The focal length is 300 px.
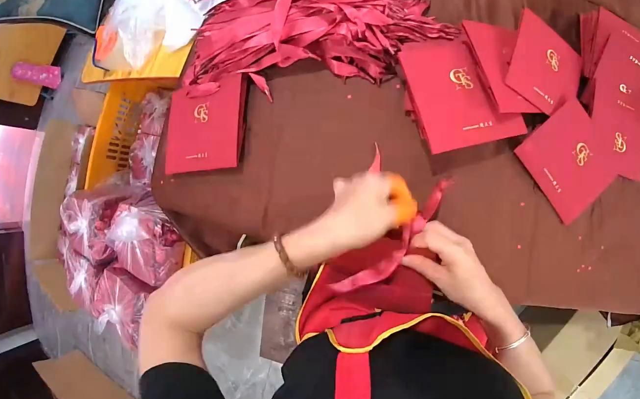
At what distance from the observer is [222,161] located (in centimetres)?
42.3

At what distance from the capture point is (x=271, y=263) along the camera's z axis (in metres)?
0.269

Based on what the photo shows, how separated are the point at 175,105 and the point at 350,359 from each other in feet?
1.530

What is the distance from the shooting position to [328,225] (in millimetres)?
277

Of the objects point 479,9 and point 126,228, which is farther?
point 126,228

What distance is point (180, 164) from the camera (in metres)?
0.442

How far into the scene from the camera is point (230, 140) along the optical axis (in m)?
0.418

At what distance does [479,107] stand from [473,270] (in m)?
0.203

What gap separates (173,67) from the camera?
1.879 feet

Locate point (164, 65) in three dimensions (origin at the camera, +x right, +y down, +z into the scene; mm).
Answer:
(-366, -311, 576)

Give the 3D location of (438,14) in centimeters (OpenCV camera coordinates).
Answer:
(16.8, -29.9, 38.2)

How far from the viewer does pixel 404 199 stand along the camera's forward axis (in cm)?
31.2

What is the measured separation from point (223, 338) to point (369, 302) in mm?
874

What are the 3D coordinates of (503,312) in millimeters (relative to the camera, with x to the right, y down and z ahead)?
(208, 127, 280)

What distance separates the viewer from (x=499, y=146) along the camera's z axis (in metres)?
0.365

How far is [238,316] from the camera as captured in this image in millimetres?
1001

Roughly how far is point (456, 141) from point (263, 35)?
30.2cm

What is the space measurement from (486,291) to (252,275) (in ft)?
0.818

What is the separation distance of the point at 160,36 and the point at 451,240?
0.732 meters

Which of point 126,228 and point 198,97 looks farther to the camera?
point 126,228
